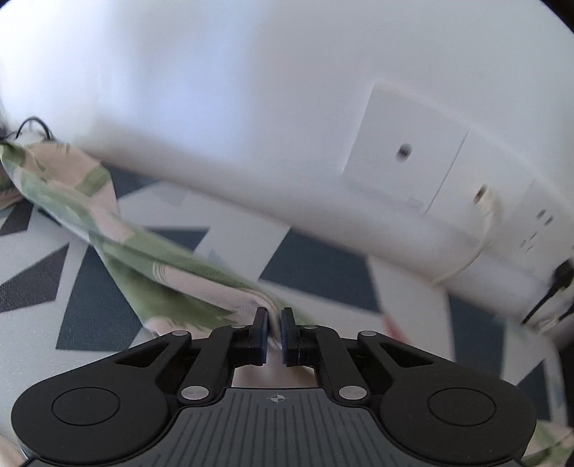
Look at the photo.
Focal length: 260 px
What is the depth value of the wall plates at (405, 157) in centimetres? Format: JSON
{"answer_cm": 20.6}
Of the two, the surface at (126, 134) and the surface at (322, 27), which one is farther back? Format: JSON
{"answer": "surface at (126, 134)"}
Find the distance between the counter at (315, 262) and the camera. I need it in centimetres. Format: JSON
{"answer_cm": 24.1}
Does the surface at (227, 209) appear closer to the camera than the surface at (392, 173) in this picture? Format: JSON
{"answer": false}
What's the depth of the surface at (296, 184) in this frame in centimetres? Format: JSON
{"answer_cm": 25.7}
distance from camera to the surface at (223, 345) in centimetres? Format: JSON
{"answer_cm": 8.1}
